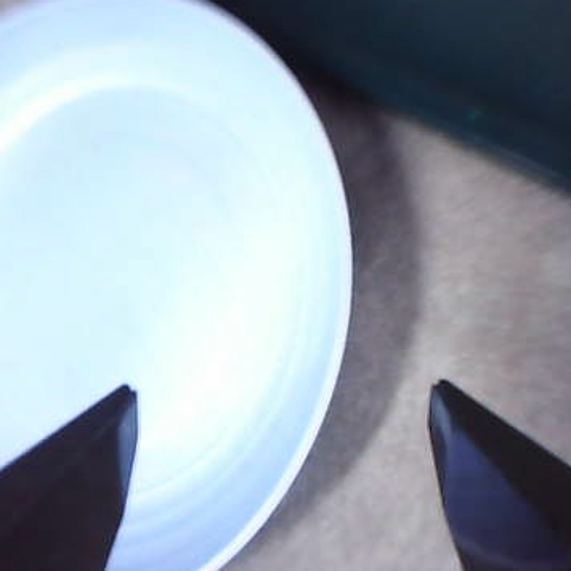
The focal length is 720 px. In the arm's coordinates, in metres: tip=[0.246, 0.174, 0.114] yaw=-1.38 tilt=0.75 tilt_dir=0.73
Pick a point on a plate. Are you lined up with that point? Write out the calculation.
Plate: pixel (79, 267)
Where the gripper would land, going straight down: (425, 412)
Offset right in the image ≈ -0.123 m
Offset up in the image ≈ 0.051 m
Image right, in the arm's axes = (cos(yaw), sin(yaw)) = (cos(-1.38), sin(-1.38)) = (0.190, -0.982)
Image up, in the arm's axes = (-sin(yaw), cos(yaw)) = (0.982, 0.190)
Move = offset right × image right + offset up × image up = -0.123 × (0.190, -0.982) + 0.051 × (0.982, 0.190) = (0.027, 0.130) m
New position = tip + move = (0.246, 0.174) + (0.027, 0.130) = (0.273, 0.304) m
Distance to move = √(0.027² + 0.130²) = 0.133 m
Lined up (within 0.02 m)? 0.133 ≥ 0.02, so no
